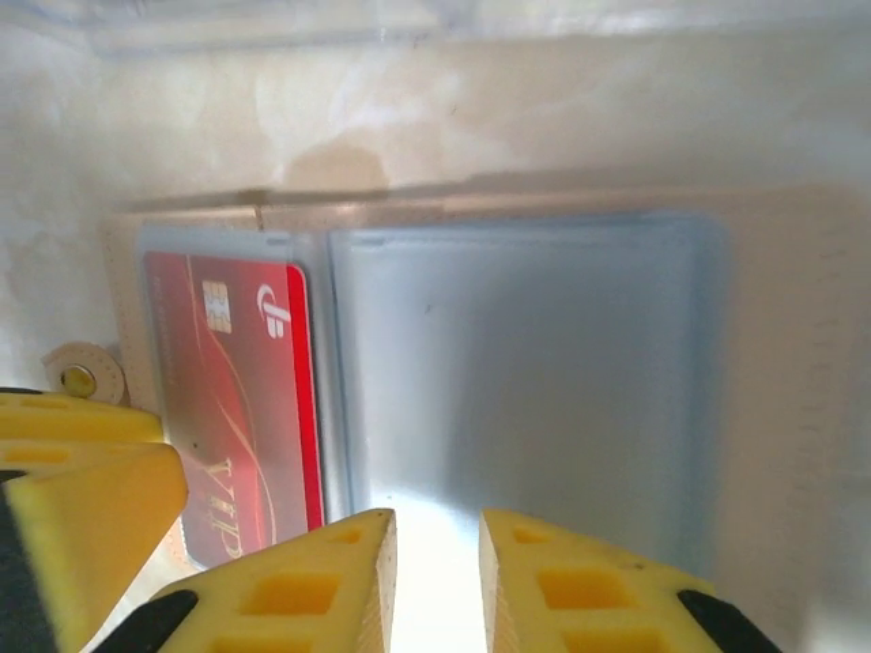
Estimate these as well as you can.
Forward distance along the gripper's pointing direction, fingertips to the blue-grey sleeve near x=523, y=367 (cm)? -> 0.8
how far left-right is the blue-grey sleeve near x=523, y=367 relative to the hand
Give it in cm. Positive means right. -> +1.4
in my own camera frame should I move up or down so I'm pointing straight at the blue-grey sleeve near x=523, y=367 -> up
